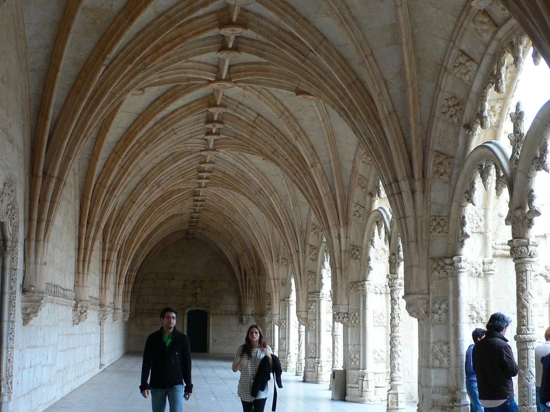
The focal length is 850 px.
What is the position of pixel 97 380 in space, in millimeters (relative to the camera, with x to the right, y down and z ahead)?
(-4006, 3959, 19632)

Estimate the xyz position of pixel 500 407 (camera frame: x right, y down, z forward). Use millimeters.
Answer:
(1890, 1696, 7040)

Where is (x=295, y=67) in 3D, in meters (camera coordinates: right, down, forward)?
(0.31, -2.08, 12.67)

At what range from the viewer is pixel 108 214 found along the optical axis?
18510 mm

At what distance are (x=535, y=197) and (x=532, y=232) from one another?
39cm

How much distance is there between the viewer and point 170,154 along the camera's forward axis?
853 inches

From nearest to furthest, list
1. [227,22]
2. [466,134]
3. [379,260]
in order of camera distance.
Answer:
[466,134] < [227,22] < [379,260]

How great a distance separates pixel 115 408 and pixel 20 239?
3.50 m

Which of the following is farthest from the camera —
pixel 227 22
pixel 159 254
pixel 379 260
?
pixel 159 254

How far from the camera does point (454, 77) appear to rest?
10.4 metres

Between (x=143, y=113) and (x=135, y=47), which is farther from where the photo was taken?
(x=143, y=113)

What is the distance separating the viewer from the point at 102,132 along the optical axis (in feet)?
52.2

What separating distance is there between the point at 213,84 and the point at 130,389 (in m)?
6.33

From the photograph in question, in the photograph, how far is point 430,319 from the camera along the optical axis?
10.9 metres

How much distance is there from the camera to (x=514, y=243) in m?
8.72

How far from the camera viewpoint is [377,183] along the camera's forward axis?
15186mm

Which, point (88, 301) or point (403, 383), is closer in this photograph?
point (403, 383)

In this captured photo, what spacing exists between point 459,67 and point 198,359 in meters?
23.0

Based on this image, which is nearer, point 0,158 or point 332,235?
point 0,158

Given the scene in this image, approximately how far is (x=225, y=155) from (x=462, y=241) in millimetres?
12378

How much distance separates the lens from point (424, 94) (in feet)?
35.6

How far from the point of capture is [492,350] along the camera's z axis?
707 centimetres

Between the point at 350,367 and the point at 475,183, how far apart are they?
5.98 m
